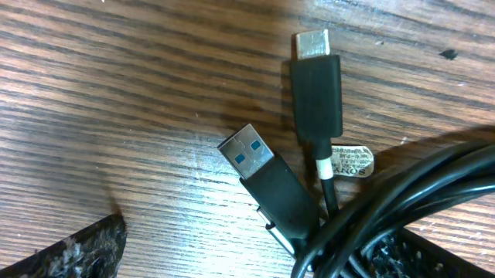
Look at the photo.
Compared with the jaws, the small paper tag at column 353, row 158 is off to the right.
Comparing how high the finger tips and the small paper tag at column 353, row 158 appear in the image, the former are lower.
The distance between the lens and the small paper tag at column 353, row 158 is 81 mm.
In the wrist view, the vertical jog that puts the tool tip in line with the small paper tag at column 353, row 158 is 31 mm up.
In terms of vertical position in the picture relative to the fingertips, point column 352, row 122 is further up.
